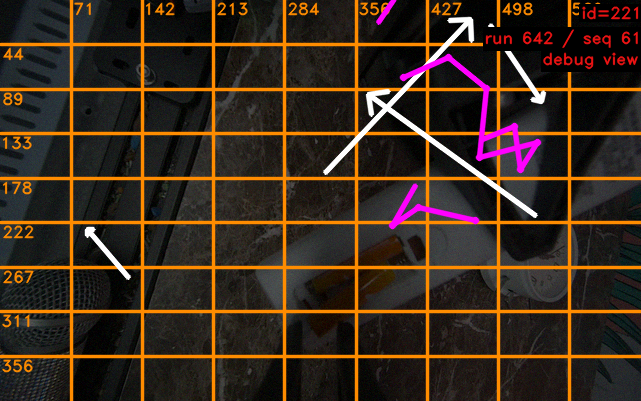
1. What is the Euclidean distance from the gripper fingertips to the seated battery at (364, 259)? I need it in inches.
1.4
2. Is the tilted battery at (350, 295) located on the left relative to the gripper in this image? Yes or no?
No.
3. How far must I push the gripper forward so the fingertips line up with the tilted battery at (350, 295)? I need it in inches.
0.4
